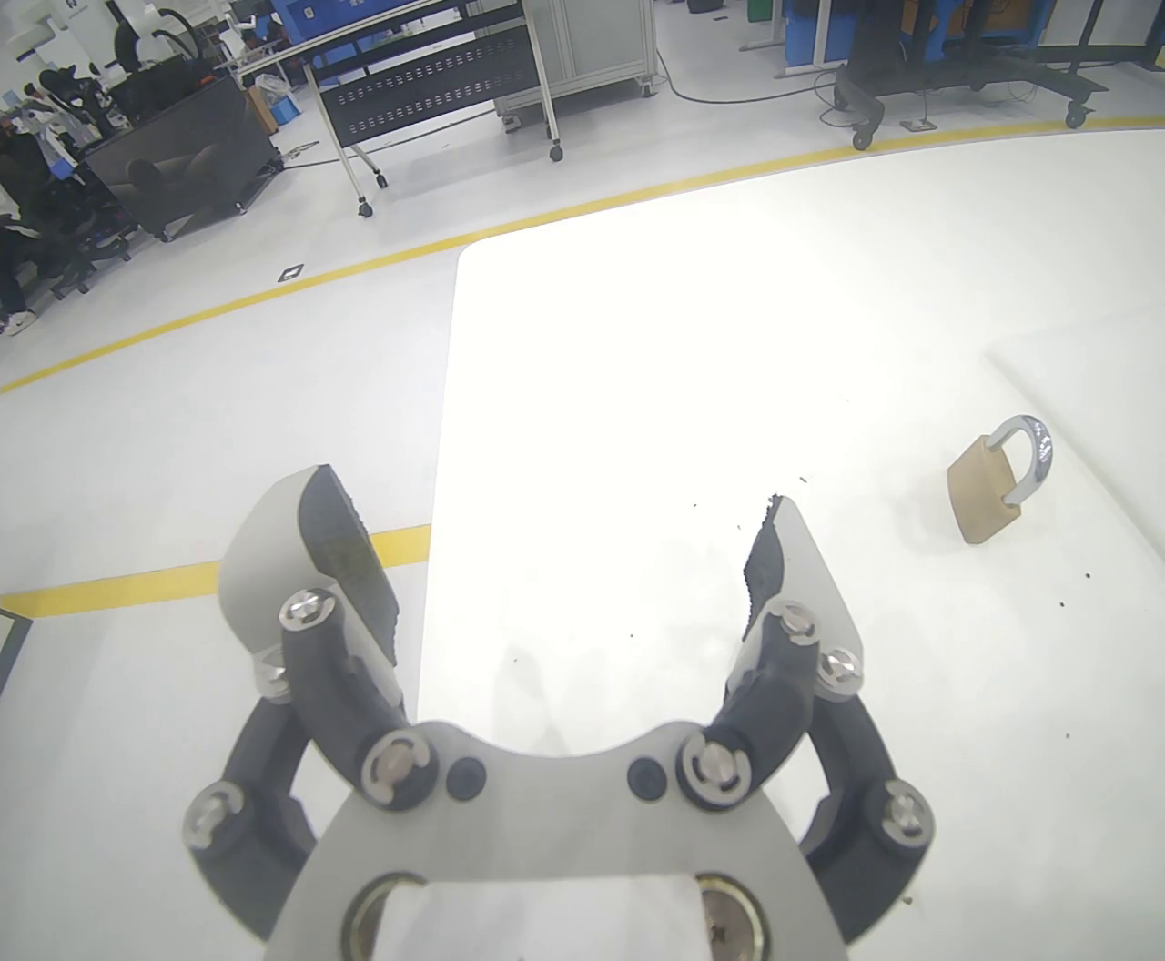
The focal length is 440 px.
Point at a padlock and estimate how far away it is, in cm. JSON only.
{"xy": [980, 481], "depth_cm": 20.2}
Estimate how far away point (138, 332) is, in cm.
249.1
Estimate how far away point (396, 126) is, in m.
2.181
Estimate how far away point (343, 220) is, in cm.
262.3
